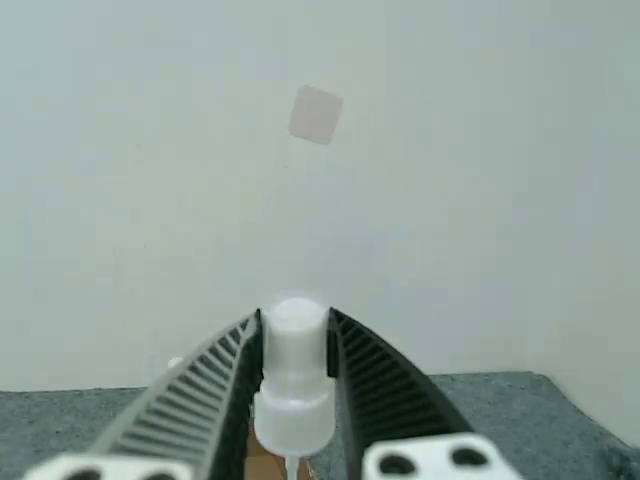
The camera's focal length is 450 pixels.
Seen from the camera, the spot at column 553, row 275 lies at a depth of 74.6 cm.
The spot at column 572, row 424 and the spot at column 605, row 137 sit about 41.7 cm from each other.
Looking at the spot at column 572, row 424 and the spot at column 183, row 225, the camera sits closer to the spot at column 183, row 225.
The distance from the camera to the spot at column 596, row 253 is 71.3 cm.
